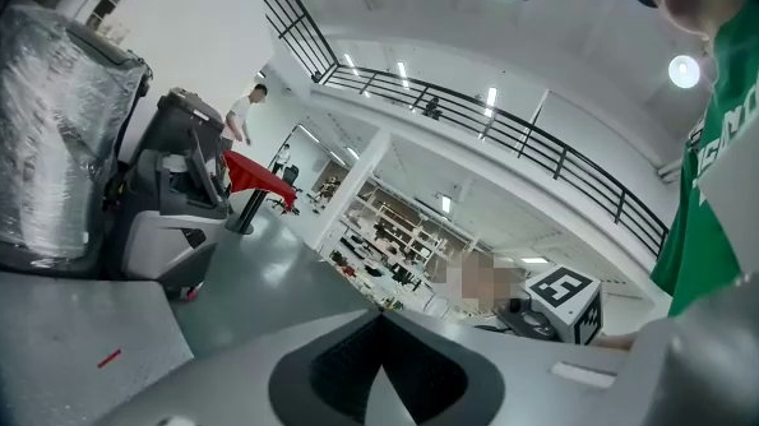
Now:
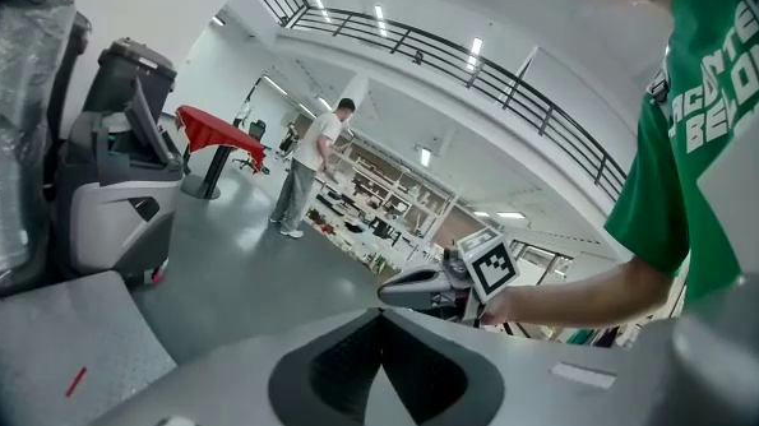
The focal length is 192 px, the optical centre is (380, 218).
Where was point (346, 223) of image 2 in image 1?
[366, 267]
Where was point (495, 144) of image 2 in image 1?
[510, 192]
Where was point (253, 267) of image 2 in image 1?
[275, 298]
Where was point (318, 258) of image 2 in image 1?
[336, 297]
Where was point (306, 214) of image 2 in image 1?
[330, 256]
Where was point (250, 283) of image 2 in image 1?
[271, 313]
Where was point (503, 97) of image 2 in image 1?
[518, 145]
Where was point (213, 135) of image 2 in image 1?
[252, 180]
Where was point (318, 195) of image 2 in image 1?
[342, 238]
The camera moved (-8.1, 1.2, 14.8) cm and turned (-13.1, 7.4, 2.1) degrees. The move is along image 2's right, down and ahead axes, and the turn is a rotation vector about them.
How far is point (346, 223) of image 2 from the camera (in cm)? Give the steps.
Same point in image 1: (366, 267)
Lens distortion: small
Without the rotation = (366, 267) rotated by (13.1, -7.4, -2.1) degrees = (342, 223)
Parallax in x = 342 - 346 = -4 px, too small to triangulate
Estimated depth ~ 278.8 cm
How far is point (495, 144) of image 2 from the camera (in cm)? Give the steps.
Same point in image 1: (510, 192)
Lens distortion: too large to triangulate
Estimated depth ~ 225.3 cm
